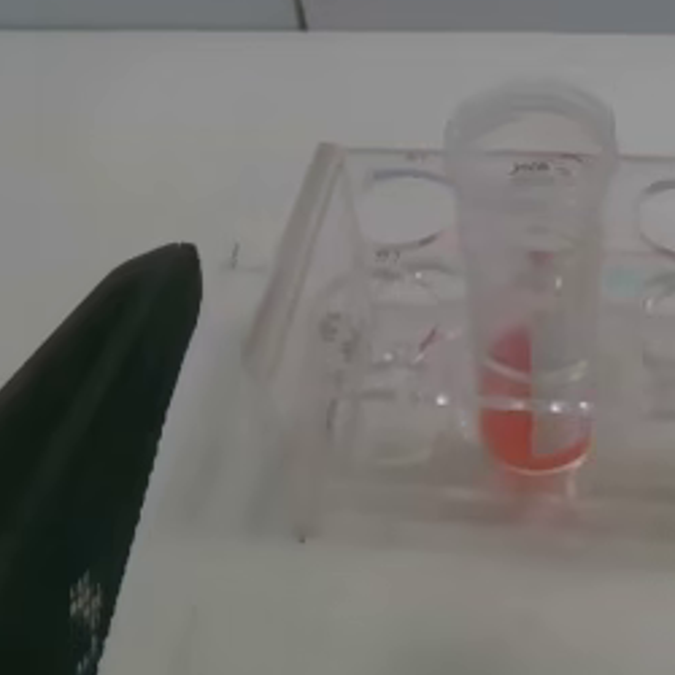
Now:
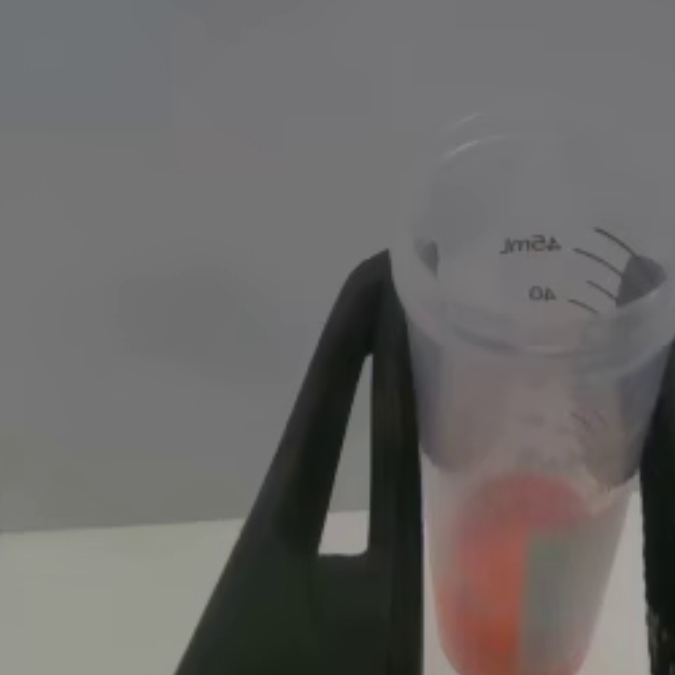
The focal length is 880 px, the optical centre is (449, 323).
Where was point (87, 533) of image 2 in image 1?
[388, 47]
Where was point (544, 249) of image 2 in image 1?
out of view
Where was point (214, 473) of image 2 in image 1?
out of view
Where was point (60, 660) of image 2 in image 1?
[377, 139]
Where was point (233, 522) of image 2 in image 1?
[546, 48]
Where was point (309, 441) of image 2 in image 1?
on the gripper
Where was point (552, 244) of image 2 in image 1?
out of view
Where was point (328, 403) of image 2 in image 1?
on the gripper
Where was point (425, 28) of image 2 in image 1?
out of view
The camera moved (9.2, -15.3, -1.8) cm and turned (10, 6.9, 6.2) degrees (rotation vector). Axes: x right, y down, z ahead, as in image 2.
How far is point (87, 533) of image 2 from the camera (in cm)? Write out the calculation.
Same point in image 1: (388, 47)
Lens distortion: small
Corrected for the turn = (388, 47) rotated by (-10, -6.9, -6.2) degrees = (263, 219)
Disparity in y = 219 − 533 = -314 px
Pixels from centre = 219 − 323 = -104 px
Depth = (focal length × move down − pixels from centre × move ahead) ÷ disparity = (880 × (-15.3) − (-104) × (-1.8)) ÷ (-314) = (-13464 − 187.2) ÷ (-314) = -13651.2 ÷ (-314) = 43.5 cm
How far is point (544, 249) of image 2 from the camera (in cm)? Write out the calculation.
Same point in image 1: out of view, so can't triangulate
Estimated depth ≈ 12.6 cm
